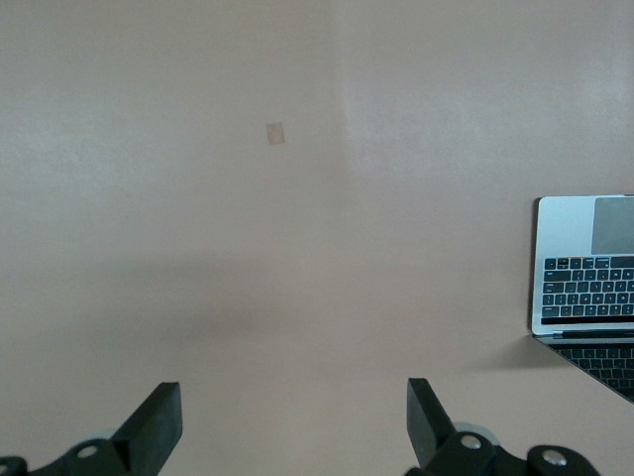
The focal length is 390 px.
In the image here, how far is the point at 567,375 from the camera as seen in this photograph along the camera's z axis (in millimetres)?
598

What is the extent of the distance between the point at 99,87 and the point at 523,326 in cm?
71.7

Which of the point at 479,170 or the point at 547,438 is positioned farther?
the point at 547,438

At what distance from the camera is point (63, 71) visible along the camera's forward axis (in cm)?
53.5

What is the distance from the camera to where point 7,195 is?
0.560 m

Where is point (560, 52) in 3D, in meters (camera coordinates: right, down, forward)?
(0.335, -0.265, 0.531)

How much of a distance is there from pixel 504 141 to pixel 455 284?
21.9 cm

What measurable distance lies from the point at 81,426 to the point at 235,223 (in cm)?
41.6

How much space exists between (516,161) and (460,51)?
17.5 cm

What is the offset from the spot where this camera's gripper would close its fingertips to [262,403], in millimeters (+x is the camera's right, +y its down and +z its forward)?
(-81, 192, 441)

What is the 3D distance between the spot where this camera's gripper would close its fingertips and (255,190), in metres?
0.426

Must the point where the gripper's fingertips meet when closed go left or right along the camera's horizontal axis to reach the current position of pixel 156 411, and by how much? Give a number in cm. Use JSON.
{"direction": "left", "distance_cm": 4.4}

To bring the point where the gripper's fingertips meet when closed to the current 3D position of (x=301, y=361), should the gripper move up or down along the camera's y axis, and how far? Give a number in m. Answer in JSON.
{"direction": "down", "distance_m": 0.122}

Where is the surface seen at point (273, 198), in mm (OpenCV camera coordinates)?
(-67, -63, 560)

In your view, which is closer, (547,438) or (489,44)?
(489,44)

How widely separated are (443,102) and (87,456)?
561 millimetres

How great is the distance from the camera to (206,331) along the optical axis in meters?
0.588

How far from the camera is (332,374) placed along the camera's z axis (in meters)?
0.598

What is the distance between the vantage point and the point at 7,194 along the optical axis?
56.0 centimetres

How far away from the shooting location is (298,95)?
0.540 meters

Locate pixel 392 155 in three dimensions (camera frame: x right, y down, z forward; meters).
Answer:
(0.104, -0.125, 0.551)

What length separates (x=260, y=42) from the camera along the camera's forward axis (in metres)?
0.530

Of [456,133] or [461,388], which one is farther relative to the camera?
[461,388]

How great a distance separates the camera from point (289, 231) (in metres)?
0.567

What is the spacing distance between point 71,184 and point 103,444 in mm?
561
